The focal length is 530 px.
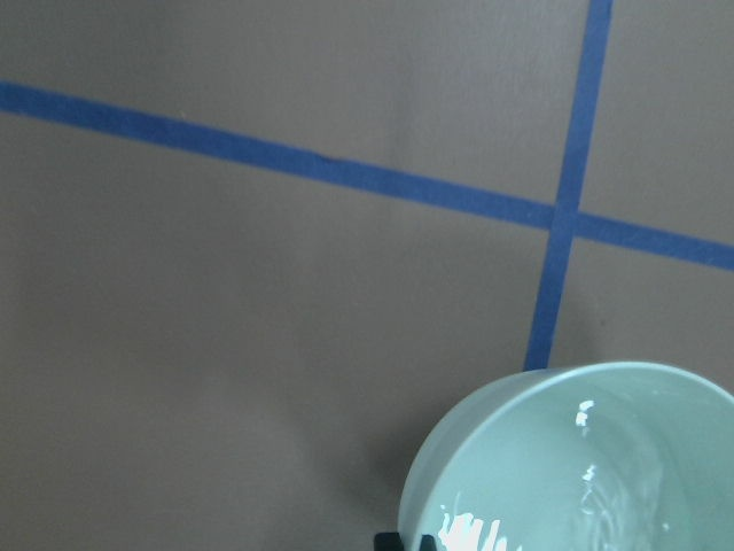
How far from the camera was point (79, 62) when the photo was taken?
0.183 metres

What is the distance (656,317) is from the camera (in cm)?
21.4

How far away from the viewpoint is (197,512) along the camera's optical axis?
19.4 centimetres

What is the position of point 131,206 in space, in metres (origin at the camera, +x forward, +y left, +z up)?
(0.187, 0.083, 0.025)

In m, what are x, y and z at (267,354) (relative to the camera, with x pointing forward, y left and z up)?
(0.195, 0.036, -0.028)

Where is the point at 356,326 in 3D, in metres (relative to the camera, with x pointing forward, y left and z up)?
(0.199, 0.004, -0.018)

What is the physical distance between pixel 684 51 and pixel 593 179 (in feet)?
0.211

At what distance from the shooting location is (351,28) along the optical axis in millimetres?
195

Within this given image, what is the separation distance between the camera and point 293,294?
196 millimetres

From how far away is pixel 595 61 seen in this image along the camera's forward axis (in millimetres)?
207

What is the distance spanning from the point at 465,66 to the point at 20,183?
164mm

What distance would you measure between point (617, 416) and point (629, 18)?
0.154 metres

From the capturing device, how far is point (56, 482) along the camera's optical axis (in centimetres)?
18.7

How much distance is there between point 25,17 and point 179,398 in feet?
0.465

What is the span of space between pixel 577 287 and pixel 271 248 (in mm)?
120

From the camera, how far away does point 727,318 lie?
0.219 meters

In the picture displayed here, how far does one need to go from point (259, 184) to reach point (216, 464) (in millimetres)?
103

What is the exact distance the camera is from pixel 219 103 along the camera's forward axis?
19.0 centimetres
